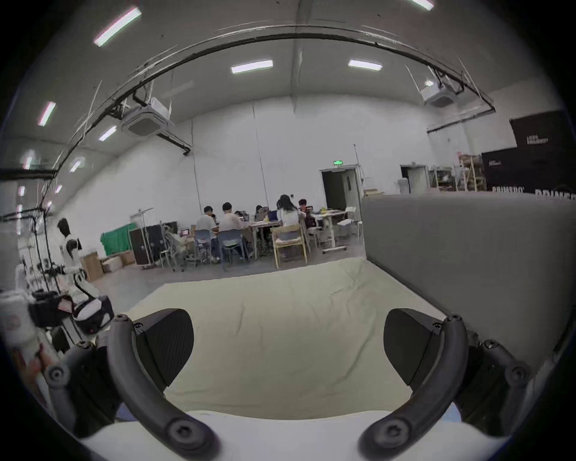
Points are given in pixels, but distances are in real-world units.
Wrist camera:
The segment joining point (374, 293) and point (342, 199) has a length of 6.52 m.
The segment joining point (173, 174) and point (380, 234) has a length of 7.34 m.
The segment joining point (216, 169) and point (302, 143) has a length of 3.35 m.
